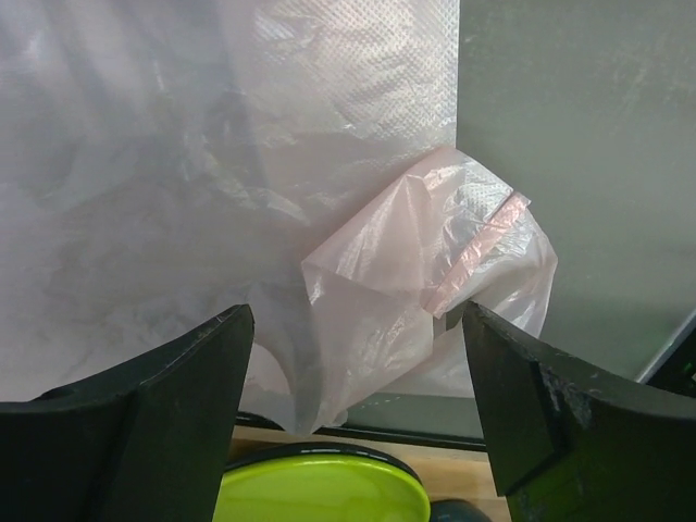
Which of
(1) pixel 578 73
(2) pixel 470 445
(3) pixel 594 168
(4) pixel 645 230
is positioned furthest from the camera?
(2) pixel 470 445

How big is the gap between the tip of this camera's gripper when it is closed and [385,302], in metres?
0.013

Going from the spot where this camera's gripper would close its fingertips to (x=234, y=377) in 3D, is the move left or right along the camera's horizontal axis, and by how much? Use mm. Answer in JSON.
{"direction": "left", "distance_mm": 37}

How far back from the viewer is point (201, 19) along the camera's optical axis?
4.81 inches

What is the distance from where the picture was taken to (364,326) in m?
0.157

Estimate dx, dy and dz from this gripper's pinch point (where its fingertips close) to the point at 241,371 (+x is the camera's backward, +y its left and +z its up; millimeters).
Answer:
(12, 37, -16)

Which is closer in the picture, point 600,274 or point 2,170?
point 2,170

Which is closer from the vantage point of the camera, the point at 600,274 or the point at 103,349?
the point at 103,349

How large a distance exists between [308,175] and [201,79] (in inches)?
1.83

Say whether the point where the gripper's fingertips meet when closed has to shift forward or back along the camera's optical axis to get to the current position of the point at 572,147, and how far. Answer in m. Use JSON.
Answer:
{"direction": "forward", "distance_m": 0.020}

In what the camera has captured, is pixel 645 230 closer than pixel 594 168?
No

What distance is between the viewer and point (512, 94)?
0.153 m

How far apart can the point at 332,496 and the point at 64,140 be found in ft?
0.627

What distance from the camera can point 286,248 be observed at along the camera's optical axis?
171mm

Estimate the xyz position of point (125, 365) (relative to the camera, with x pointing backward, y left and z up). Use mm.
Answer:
(-93, 50, -23)

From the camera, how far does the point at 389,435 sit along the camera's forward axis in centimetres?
25.5

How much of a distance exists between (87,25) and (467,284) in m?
0.143

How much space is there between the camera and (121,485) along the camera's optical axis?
70mm

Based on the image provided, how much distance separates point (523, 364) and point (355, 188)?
0.302 ft

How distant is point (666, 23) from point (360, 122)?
113 mm

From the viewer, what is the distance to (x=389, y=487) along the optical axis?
0.705 ft

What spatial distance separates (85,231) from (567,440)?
0.531 ft

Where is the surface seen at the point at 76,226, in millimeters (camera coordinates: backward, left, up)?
(-151, 100, 13)

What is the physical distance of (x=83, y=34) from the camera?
11.9cm

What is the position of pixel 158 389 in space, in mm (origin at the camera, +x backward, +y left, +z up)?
(-81, 38, -25)

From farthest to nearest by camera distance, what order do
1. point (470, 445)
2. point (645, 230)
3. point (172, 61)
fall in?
point (470, 445) > point (645, 230) > point (172, 61)

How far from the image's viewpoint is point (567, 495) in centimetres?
7.6
